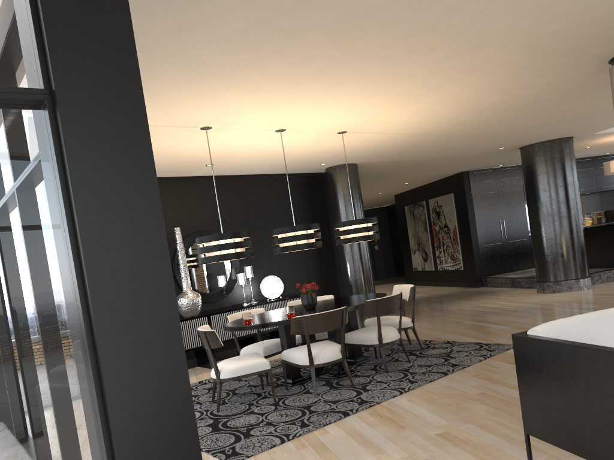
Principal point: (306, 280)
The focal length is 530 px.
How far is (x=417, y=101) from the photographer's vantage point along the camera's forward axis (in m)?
5.39

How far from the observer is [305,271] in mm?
8882

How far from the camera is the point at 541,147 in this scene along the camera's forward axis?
946 centimetres

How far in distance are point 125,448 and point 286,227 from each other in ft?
12.8

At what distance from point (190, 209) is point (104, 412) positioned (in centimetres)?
607

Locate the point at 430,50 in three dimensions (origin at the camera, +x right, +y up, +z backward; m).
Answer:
(0.92, 1.72, -3.95)

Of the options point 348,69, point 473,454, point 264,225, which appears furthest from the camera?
point 264,225

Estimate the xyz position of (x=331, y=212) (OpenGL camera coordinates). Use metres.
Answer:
(0.42, 1.14, -8.91)

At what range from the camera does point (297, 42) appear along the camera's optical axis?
3441 millimetres

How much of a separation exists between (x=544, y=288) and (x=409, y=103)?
580cm

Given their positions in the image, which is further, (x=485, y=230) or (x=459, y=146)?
(x=485, y=230)

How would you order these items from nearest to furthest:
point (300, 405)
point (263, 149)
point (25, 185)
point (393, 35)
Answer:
point (25, 185) → point (393, 35) → point (300, 405) → point (263, 149)

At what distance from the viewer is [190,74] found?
3730 mm

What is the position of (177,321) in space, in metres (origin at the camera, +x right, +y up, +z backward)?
(-0.48, -0.15, -1.96)

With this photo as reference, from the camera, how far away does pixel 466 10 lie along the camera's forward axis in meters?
3.34

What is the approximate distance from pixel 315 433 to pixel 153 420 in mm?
2325

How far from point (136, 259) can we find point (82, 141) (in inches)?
17.1

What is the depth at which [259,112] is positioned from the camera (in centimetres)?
494

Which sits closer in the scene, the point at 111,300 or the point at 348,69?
the point at 111,300

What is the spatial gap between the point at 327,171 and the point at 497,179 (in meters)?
5.57

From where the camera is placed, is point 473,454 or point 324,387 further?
point 324,387

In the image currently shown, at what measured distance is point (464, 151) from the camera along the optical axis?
30.5 feet

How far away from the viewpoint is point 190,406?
1979 millimetres
